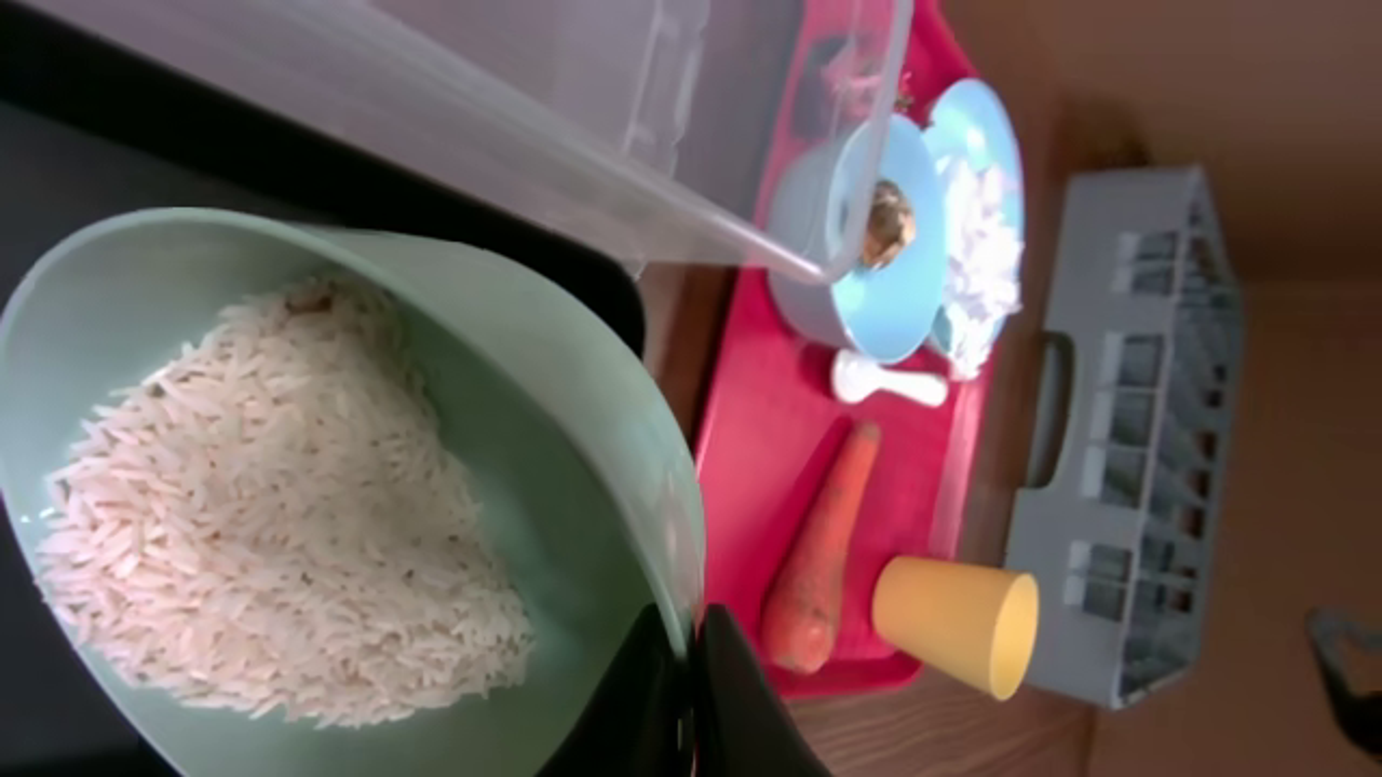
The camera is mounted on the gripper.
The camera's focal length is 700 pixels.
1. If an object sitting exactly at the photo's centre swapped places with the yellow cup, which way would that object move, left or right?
right
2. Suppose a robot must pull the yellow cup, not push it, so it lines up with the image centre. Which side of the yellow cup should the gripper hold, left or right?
left
